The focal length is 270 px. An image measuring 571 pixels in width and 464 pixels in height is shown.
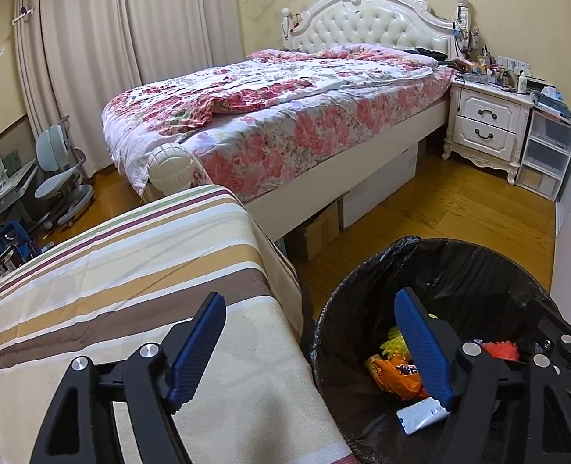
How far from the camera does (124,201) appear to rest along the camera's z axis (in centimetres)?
178.5

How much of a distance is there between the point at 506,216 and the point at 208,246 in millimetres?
1435

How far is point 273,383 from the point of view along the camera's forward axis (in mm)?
138

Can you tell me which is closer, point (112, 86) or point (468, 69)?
point (468, 69)

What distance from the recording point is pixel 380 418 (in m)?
0.22

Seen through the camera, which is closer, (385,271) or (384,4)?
(385,271)

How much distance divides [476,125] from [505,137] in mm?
201

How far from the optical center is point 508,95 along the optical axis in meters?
0.95

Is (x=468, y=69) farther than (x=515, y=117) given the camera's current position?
Yes

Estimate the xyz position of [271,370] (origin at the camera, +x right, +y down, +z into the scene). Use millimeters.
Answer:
(-10, 81, 144)

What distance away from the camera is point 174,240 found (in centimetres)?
25.2

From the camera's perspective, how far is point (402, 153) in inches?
47.16

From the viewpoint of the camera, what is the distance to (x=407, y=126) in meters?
1.07

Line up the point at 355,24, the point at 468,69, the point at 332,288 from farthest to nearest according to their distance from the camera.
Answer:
1. the point at 355,24
2. the point at 468,69
3. the point at 332,288

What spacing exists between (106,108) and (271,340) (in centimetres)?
194.1

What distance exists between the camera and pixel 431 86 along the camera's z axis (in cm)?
106.6

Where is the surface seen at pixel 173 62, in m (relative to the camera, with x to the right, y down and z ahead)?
(-1.211, -1.734, 2.208)

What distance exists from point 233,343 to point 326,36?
8.630 feet

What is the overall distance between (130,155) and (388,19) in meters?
2.09

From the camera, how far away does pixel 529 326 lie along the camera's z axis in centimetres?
19.4

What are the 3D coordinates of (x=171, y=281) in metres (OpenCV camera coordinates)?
(-0.096, 0.041, 0.208)

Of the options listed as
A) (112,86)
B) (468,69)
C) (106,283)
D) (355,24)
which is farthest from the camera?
(112,86)

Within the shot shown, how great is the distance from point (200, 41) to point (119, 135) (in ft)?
7.46
